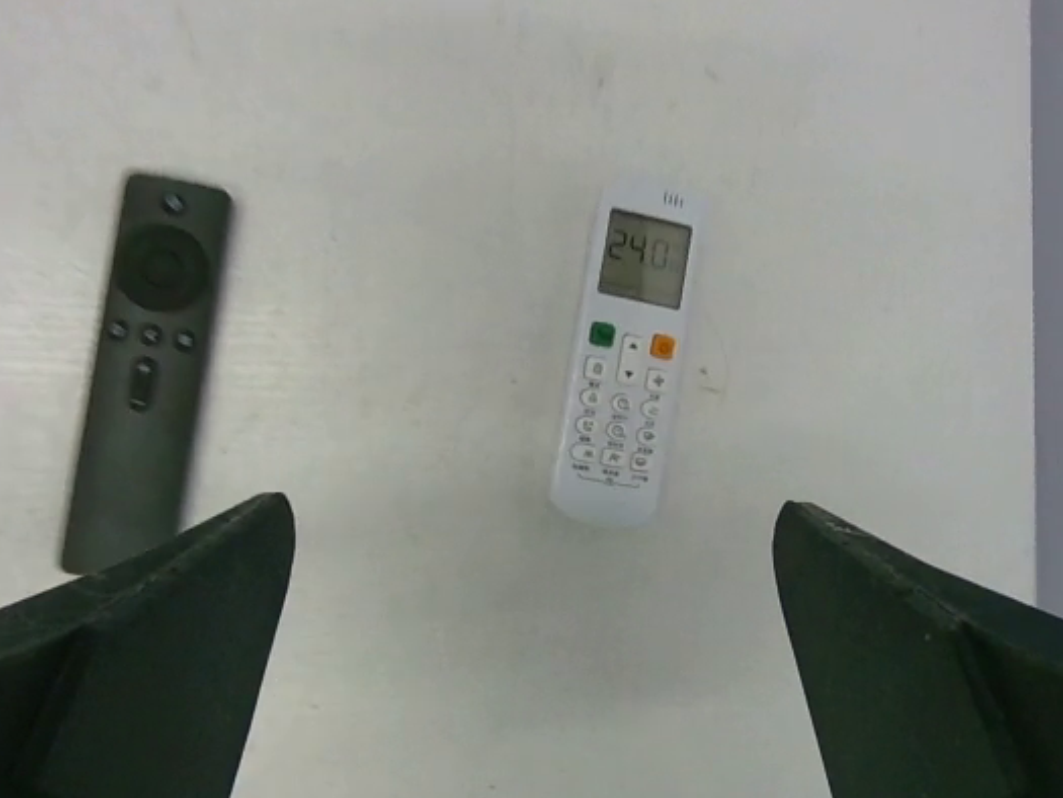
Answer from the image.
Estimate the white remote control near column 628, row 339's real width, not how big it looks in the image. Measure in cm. 5 cm
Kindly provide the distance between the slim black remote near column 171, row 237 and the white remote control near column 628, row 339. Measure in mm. 184 mm
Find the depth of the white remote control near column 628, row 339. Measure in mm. 343 mm
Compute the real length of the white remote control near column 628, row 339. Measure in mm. 149 mm
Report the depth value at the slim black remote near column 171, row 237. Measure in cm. 29 cm
